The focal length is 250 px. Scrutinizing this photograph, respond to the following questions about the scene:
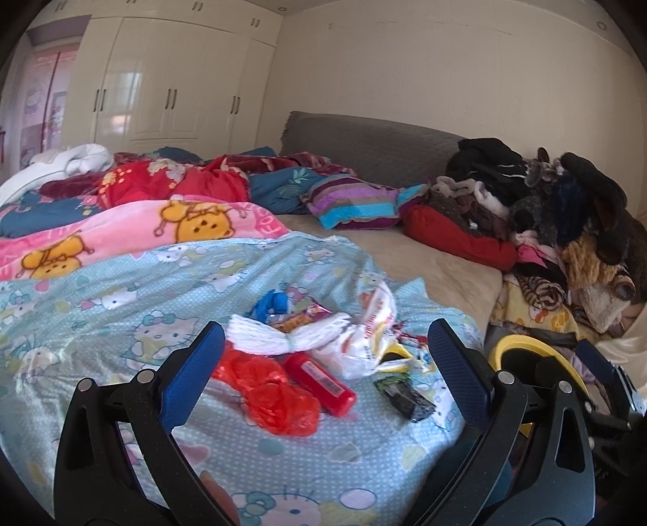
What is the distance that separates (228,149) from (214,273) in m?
2.75

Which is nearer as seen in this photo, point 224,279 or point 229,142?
point 224,279

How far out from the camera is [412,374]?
30.5 centimetres

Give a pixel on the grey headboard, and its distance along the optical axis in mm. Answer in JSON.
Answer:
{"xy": [363, 138], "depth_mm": 1756}

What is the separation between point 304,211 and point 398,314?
685 mm

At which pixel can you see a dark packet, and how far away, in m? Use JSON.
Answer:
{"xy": [404, 395], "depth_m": 0.247}

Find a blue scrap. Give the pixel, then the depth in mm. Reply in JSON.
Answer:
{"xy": [271, 303], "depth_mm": 351}

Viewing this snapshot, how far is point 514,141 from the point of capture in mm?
1212

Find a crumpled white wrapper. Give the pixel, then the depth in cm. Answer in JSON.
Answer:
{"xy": [367, 339], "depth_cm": 29.4}

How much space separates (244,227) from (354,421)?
0.53 metres

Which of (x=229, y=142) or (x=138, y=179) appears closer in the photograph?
(x=138, y=179)

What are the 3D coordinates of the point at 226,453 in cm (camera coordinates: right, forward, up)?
(-9.0, 16.5, -18.2)

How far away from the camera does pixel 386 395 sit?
26.2 centimetres

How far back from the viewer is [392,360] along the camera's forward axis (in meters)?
0.30

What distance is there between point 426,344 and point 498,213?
2.909 feet

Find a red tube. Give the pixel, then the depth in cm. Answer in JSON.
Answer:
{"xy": [319, 381], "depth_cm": 24.8}

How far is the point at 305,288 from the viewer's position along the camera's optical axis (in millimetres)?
466

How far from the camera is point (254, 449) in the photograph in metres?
0.18

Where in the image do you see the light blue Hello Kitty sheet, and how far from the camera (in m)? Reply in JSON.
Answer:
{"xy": [122, 307], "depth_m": 0.290}

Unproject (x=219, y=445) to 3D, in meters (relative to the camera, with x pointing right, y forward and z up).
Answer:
(-0.098, 0.170, -0.177)

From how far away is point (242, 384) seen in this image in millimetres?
212

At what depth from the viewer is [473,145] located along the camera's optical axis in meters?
1.03

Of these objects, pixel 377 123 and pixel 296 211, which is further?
pixel 377 123
